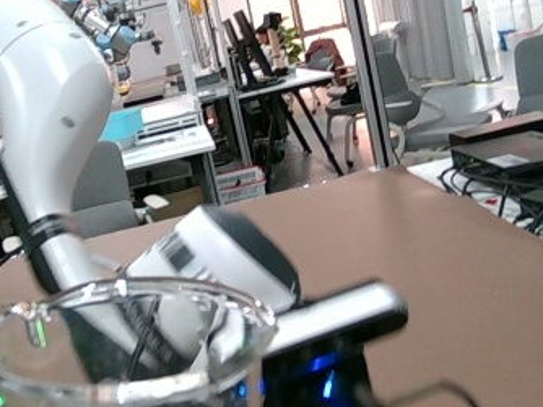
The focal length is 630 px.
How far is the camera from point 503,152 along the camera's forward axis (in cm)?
131.8

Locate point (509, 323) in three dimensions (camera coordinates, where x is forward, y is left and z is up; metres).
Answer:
(0.780, -0.274, -0.137)

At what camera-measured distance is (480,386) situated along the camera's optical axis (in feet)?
2.209

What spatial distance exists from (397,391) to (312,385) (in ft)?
1.272

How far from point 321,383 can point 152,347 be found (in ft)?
0.679

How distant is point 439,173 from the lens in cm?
143.9

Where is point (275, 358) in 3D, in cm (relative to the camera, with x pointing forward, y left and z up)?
(33.1, -0.1, -7.9)

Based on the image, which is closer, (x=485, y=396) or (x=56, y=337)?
(x=56, y=337)

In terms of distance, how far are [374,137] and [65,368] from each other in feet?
4.699

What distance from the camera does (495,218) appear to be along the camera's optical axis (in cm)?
109.3

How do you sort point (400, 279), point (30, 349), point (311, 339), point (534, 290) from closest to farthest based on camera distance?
point (30, 349) → point (311, 339) → point (534, 290) → point (400, 279)

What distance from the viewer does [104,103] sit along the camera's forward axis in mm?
528

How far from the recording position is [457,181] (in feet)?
4.364

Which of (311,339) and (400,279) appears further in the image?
(400,279)

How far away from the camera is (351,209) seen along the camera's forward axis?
1294 millimetres

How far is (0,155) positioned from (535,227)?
32.81 inches

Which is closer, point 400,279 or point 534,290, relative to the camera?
point 534,290

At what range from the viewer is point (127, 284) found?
0.471 ft

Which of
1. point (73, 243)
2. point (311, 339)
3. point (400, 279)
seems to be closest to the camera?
point (311, 339)

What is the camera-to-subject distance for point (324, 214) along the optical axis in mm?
1294

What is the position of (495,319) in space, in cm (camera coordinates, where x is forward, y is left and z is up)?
(79.3, -26.2, -13.6)

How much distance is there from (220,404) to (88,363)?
0.140 ft

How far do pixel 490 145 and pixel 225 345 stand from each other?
4.402ft
